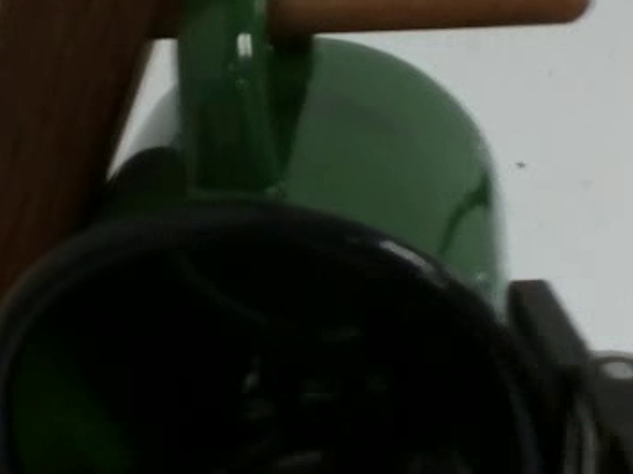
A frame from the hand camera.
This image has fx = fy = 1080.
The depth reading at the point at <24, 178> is 17.6 cm.
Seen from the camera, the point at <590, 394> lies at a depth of 14.6 cm.
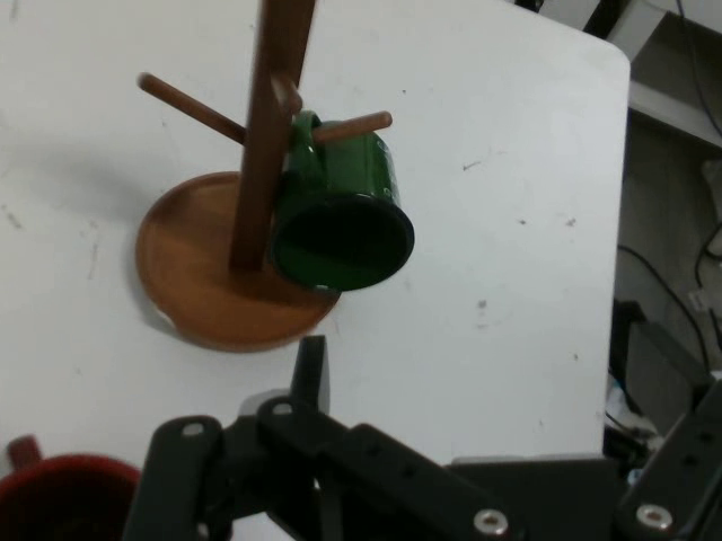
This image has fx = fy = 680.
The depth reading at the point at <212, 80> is 59.9 cm.
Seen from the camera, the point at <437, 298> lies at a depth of 53.7 cm.
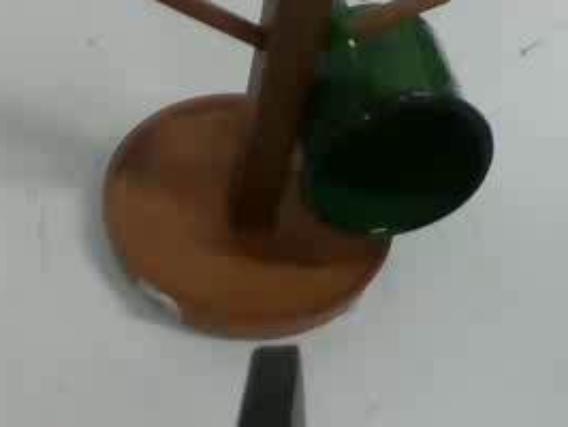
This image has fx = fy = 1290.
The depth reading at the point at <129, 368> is 61.7 cm.
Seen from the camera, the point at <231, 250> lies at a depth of 64.3 cm.
